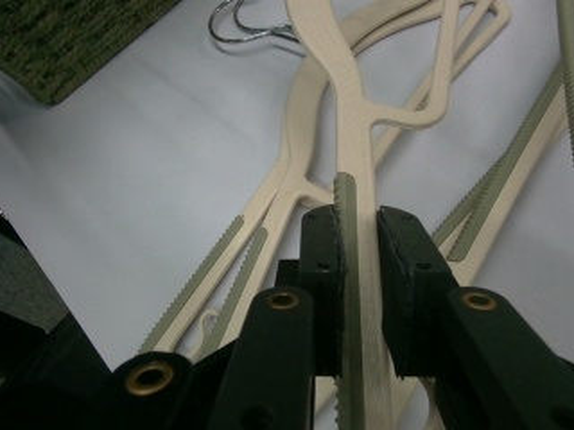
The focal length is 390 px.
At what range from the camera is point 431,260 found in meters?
0.076

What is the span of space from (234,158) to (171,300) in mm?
77

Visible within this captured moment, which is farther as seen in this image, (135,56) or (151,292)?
(135,56)

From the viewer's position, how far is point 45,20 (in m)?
0.234

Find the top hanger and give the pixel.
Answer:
(347, 142)

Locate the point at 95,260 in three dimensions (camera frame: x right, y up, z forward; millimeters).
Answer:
(-95, -23, 205)

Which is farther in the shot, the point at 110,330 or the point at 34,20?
the point at 34,20

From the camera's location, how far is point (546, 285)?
0.456 feet

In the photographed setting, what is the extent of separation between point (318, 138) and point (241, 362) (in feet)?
0.508

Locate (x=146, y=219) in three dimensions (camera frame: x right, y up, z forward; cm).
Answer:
(-7.1, -0.2, 20.7)

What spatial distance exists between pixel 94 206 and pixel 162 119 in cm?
6.2

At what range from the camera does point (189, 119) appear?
0.750ft

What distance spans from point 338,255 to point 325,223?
15mm

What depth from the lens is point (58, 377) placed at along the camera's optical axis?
12.41 inches

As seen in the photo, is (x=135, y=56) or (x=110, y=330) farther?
(x=135, y=56)

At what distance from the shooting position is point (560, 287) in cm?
13.7

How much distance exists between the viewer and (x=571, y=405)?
0.143 feet

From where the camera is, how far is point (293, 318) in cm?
6.6
